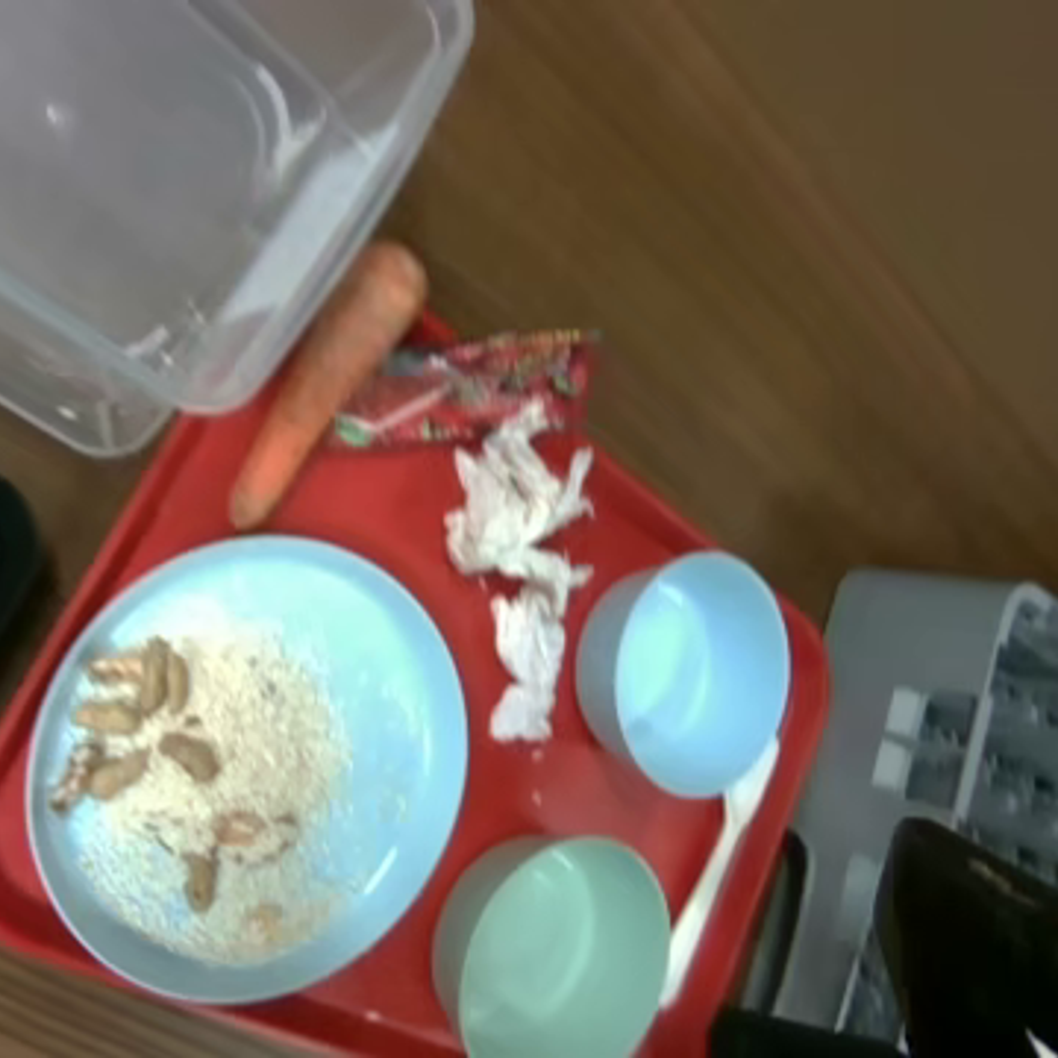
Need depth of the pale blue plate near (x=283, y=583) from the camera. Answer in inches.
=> Estimated at 15.6 inches.
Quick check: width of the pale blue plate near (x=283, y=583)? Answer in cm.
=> 18.1 centimeters, roughly.
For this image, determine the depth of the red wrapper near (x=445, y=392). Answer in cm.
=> Its depth is about 42.9 centimeters.
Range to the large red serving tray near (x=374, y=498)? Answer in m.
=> Estimated at 0.427 meters.
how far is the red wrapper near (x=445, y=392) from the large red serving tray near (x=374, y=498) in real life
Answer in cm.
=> ~5.7 centimeters
